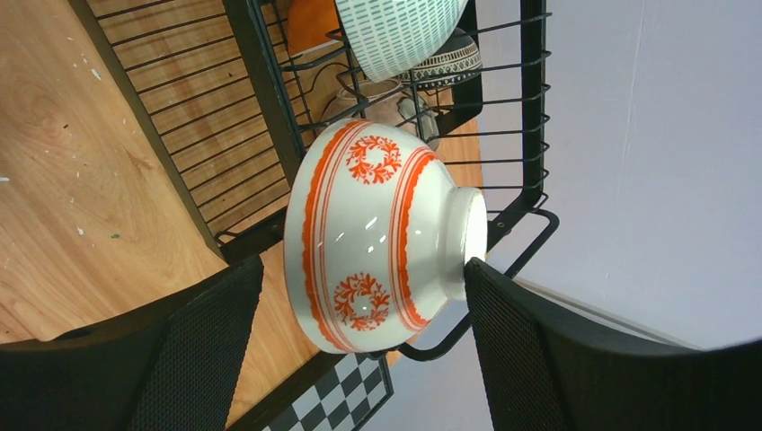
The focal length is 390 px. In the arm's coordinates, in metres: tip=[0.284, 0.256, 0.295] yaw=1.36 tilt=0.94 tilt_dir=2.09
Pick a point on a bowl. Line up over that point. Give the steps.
Bowl: at (385, 233)
Spot straight below the gripper: (362, 263)
Error right in the image ≈ -0.001 m
Error up in the image ≈ 0.016 m
Image right, in the arm's axes = (cos(yaw), sin(yaw)) = (cos(1.36), sin(1.36)) = (0.209, 0.978)
Image up, in the arm's axes = (-sin(yaw), cos(yaw)) = (-0.978, 0.209)
Move = error right × image right + error up × image up = -0.001 × (0.209, 0.978) + 0.016 × (-0.978, 0.209) = (-0.016, 0.002) m
Target = tip + move = (0.284, 0.256) + (-0.016, 0.002) = (0.268, 0.258) m
Length of the move = √((-0.016)² + 0.002²) = 0.016 m
Lined up before moving (within 0.02 m)? 0.016 < 0.02, so yes
